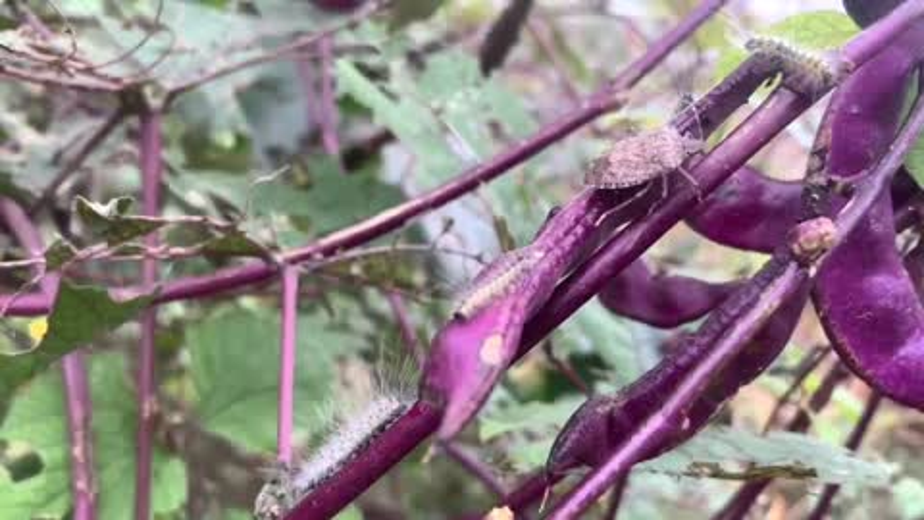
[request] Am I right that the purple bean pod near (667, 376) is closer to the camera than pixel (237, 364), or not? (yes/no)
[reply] Yes.
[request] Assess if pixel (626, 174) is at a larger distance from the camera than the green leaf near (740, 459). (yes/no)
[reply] No.
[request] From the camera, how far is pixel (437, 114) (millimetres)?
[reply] It's roughly 516 millimetres from the lens.
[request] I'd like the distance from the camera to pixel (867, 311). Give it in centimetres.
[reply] Pixel (867, 311) sits about 29.4 centimetres away.
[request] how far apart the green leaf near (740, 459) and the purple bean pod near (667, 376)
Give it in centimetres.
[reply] Looks like 7.8 centimetres.
